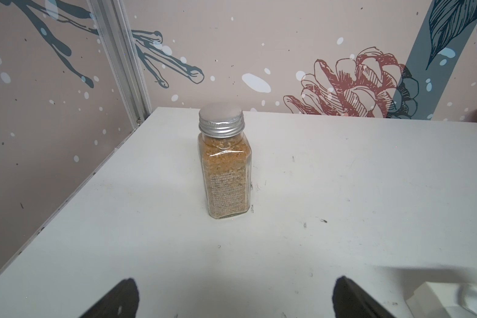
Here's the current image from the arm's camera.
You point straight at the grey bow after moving 0.17 metres right and 0.05 metres down.
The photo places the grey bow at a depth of 0.14 metres.
